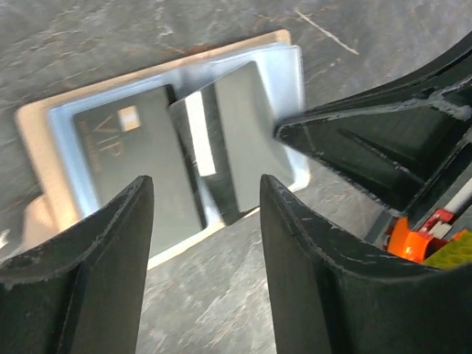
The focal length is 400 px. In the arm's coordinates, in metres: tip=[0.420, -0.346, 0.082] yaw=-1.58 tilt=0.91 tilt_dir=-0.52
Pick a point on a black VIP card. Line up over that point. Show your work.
Black VIP card: at (127, 134)
Where the gripper would land: (137, 158)
Gap right in the image ≈ -0.005 m
Gap up in the image ≈ 0.013 m
Image right, in the arm's axes = (cos(yaw), sin(yaw)) = (cos(-1.58), sin(-1.58)) = (-0.009, -1.000)
Image up, in the arm's axes = (-sin(yaw), cos(yaw)) = (1.000, -0.009)
Move = gap right × image right + gap up × image up = -0.005 × (-0.009, -1.000) + 0.013 × (1.000, -0.009) = (0.013, 0.005) m
New position = tip + move = (0.420, -0.346) + (0.013, 0.005) = (0.433, -0.341) m
Distance to move = √(0.013² + 0.005²) = 0.014 m
Already lined up (within 0.02 m)? 0.014 < 0.02, so yes
